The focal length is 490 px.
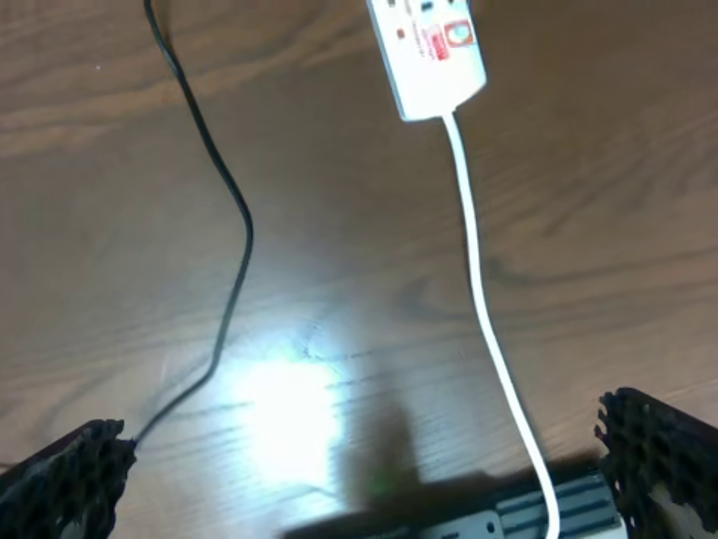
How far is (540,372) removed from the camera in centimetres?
41.8

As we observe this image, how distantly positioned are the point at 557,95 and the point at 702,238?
172mm

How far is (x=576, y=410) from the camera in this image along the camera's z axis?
1.406ft

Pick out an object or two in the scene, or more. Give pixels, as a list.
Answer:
- black charger cable (234, 192)

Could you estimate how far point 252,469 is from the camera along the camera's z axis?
420 millimetres

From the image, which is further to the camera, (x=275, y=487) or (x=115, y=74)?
(x=275, y=487)

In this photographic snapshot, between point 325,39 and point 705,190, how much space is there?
1.065 ft

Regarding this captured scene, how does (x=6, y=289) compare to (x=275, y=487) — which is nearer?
(x=6, y=289)

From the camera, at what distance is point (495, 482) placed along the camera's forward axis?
43.8 cm

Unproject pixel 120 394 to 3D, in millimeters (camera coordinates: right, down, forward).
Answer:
(-199, 104, 398)

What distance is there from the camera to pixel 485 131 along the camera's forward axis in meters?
0.375

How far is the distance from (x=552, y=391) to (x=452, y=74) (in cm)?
27.5

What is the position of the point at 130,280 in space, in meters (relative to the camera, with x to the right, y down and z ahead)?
(-0.182, 0.009, 0.380)

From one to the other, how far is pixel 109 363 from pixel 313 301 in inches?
6.92

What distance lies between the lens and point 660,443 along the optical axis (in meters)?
0.076

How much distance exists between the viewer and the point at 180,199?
0.370 m

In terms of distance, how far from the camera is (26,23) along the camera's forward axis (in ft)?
1.105

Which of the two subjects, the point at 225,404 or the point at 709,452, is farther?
the point at 225,404
